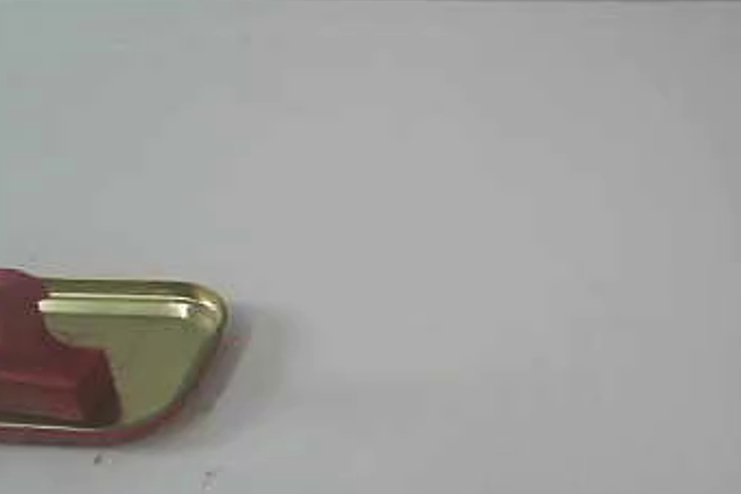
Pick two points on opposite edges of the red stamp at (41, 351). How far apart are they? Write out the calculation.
Real span ≈ 5.1 cm
Edges: (41, 280), (41, 422)
Span in the image = 422 - 280 = 142 px
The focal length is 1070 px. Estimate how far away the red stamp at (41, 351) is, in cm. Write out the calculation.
Depth = focal length × real span / span in the image = 1070 × 5.1 / 142 = 38.4 cm
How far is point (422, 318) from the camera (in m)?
0.428
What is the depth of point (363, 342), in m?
0.416
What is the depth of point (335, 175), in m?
0.518
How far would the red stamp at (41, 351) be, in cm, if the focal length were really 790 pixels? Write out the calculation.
Depth = focal length × real span / span in the image = 790 × 5.1 / 142 = 28.4 cm
